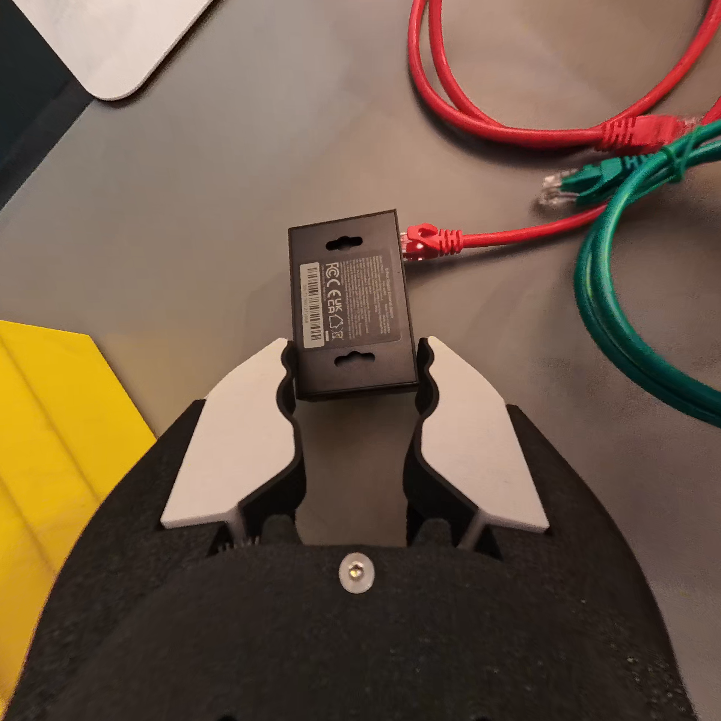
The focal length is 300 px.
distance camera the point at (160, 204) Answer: About 18.7 centimeters from the camera.
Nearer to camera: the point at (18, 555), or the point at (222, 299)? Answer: It looks like the point at (18, 555) is nearer.
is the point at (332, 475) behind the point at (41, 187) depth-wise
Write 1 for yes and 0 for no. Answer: 0
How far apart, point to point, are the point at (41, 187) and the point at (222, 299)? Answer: Somewhere around 15.5 centimeters.
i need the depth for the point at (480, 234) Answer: It's about 14.4 centimeters away.
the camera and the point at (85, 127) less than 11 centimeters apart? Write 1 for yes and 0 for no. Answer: 0
